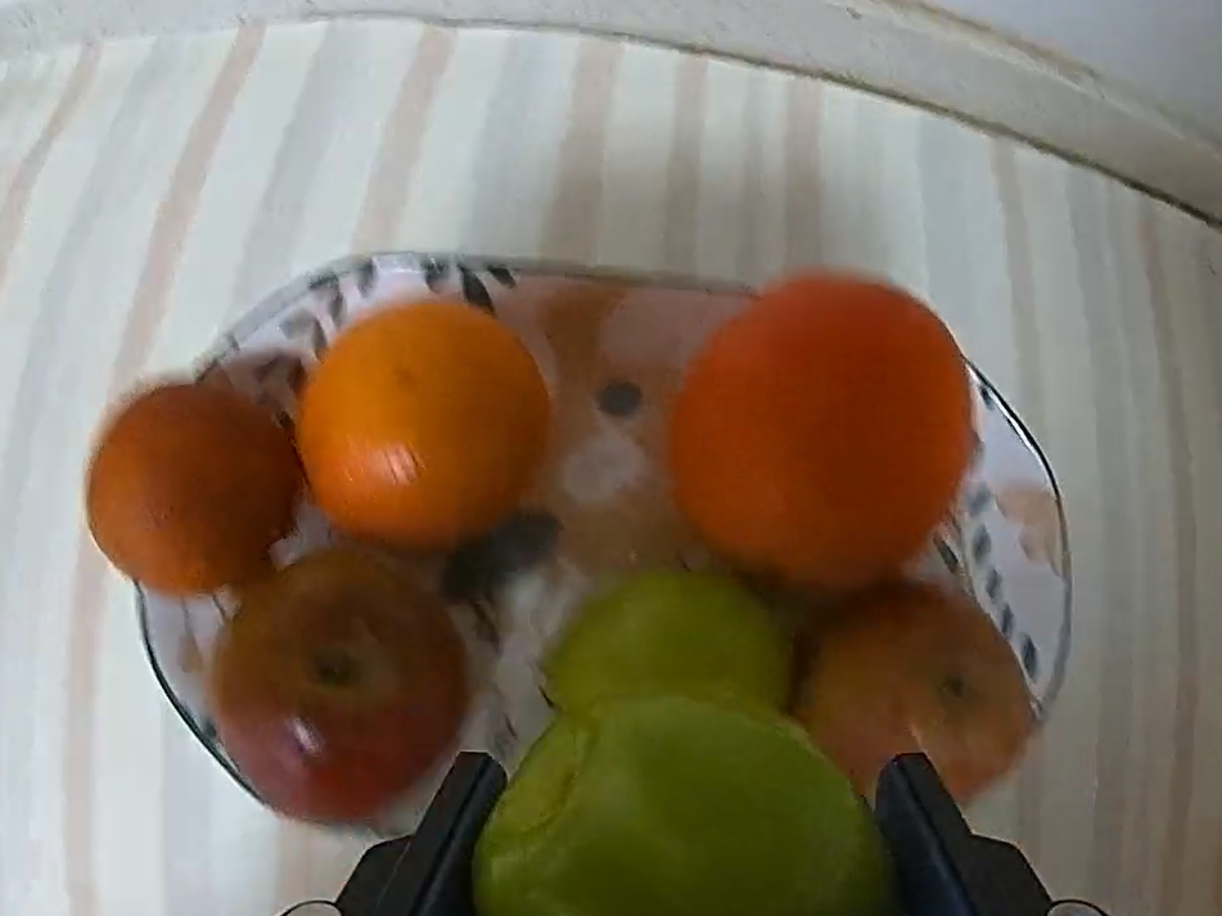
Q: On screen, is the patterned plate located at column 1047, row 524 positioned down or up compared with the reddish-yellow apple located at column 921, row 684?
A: up
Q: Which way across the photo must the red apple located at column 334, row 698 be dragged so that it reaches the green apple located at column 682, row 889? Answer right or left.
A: right
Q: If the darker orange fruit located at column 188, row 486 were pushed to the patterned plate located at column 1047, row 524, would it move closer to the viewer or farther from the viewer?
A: farther
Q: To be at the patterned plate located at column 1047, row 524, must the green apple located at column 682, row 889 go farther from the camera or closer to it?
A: farther
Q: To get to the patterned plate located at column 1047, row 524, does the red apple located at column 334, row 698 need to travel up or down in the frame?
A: up
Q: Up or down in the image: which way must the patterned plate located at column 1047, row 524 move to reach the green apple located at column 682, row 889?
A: down
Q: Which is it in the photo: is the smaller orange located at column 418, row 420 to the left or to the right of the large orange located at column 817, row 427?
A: left
